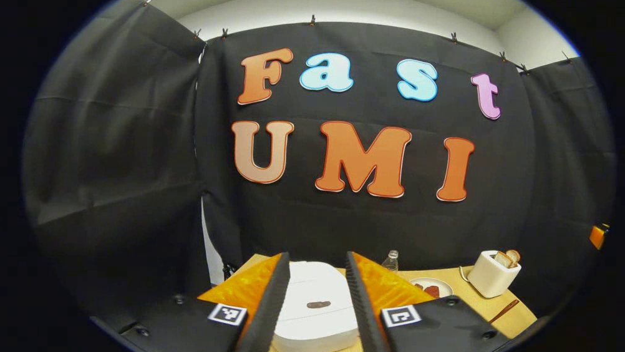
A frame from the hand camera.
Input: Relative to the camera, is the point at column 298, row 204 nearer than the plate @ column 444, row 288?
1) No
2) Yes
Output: 1
